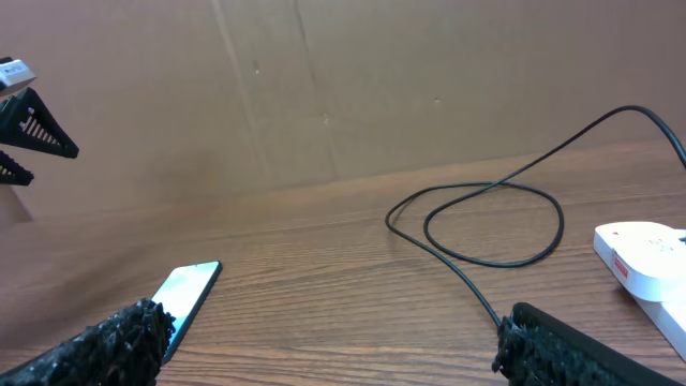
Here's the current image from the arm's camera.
What's the depth to point <580, 212>? A rough figure will do.
Answer:
40 cm
Is the separation between the brown cardboard wall at <343, 86> and the camera under 100 cm?
Answer:
yes
At what distance from the camera does the socket at <643, 257> appear? A rough figure will do.
Answer:
25 cm
